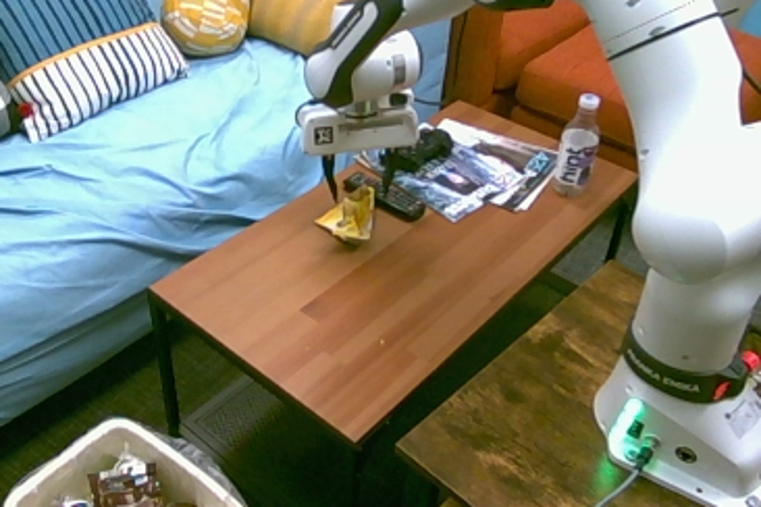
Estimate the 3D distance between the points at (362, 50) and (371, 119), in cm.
26.1
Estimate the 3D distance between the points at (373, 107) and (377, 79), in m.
0.134
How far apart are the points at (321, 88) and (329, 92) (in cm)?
1.5
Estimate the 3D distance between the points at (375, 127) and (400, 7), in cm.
35.5
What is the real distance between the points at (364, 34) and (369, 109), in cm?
25.2
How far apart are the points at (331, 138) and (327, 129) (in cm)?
1.6
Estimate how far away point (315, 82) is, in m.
1.189
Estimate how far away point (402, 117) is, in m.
1.367
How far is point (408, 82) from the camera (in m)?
1.231
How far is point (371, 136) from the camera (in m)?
1.375
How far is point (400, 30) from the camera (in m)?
1.067
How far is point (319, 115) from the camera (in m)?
1.347
